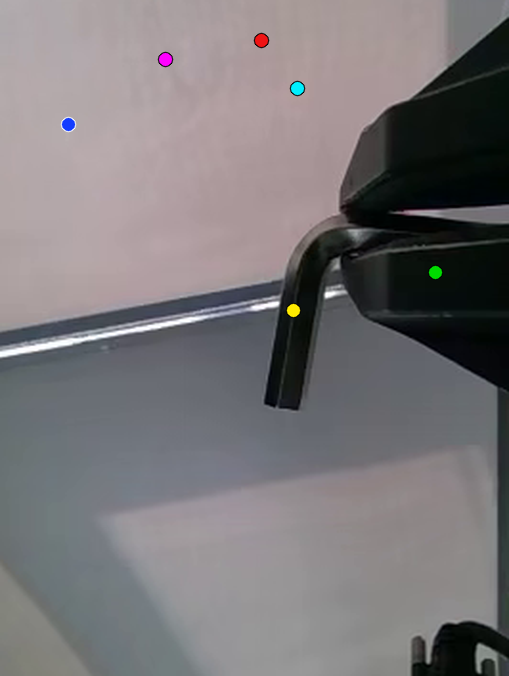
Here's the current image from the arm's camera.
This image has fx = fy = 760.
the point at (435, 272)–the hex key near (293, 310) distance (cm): 3.7
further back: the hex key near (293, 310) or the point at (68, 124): point at (68, 124)
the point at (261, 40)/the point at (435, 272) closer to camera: point at (435, 272)
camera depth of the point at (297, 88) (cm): 71.0
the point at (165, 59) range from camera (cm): 68.8
